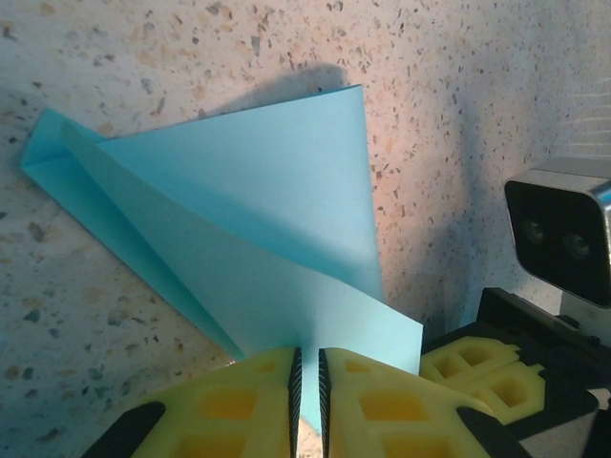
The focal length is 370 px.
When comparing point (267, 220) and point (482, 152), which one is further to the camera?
point (482, 152)

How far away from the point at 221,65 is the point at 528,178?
112 mm

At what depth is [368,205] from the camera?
121mm

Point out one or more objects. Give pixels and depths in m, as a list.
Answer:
- paper [249,210]: 0.089 m

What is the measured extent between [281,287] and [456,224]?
117 millimetres

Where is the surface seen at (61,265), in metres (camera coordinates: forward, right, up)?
(0.067, -0.045, -0.007)

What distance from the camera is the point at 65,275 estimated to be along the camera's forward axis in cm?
6.8

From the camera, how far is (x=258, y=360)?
3.16 inches

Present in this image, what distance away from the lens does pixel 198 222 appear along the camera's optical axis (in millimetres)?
69

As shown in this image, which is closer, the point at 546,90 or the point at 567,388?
the point at 567,388

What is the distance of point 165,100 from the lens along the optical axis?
76 millimetres

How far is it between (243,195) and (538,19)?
219 millimetres

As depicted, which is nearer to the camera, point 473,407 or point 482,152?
point 473,407

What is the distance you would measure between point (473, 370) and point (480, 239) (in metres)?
0.085

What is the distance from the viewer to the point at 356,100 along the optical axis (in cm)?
11.1

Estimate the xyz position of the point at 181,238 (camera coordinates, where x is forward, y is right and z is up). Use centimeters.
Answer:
(7.0, -2.3, -0.2)

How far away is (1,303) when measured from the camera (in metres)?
0.062

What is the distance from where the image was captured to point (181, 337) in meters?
0.086
